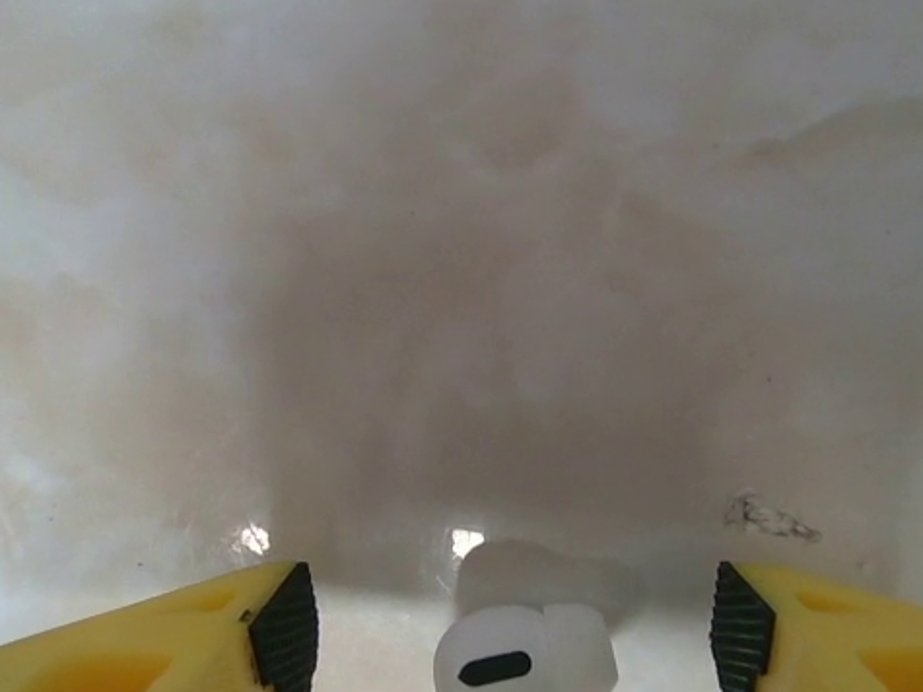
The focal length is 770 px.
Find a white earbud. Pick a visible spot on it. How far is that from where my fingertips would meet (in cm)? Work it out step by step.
Where the fingertips would meet: pixel (516, 600), depth ≈ 9.3 cm
White earbud: pixel (513, 667), depth ≈ 9.6 cm
Ahead = object depth - fingertip depth = 9.6 - 9.3 = 0.3 cm
Right of the fingertips ≈ 0.0 cm
Down from the fingertips ≈ 1.0 cm
Total distance = √(ahead² + right² + down²) = √(0.3² + 0.0² + 1.0²) = 1.0 cm
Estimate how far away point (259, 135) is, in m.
0.089
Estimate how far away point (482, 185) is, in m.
0.088
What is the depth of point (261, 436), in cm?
9.8
